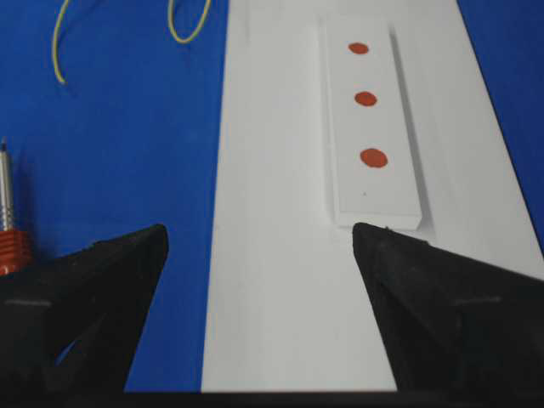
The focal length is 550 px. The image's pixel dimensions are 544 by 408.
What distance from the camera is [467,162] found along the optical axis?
413 millimetres

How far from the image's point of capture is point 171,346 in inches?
12.38

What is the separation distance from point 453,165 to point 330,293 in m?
0.149

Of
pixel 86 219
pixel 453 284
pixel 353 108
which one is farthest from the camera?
pixel 353 108

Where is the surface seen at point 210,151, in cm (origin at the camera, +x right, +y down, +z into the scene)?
(-4.3, -4.4, 40.4)

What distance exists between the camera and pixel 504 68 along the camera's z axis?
0.485 meters

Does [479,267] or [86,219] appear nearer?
[479,267]

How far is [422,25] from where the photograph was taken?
51.3 cm

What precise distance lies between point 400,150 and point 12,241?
0.863ft

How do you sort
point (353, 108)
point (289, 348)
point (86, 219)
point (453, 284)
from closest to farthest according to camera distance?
1. point (453, 284)
2. point (289, 348)
3. point (86, 219)
4. point (353, 108)

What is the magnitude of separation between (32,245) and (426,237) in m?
0.255

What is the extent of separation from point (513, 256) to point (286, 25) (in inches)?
11.05

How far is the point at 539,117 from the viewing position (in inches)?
17.85

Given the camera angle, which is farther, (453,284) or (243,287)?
(243,287)

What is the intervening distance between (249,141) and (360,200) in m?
0.098

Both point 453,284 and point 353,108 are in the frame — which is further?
point 353,108

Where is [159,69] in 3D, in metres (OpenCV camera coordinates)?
(-0.090, -0.117, 0.454)

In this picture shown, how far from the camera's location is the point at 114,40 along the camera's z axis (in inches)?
18.59

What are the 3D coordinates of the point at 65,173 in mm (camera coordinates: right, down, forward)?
(-140, -27, 383)

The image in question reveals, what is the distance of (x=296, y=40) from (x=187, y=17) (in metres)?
0.102

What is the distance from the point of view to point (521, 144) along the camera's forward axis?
0.435 m

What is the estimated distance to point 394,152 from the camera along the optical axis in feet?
1.293

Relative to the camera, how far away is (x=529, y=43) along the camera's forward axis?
0.506 m
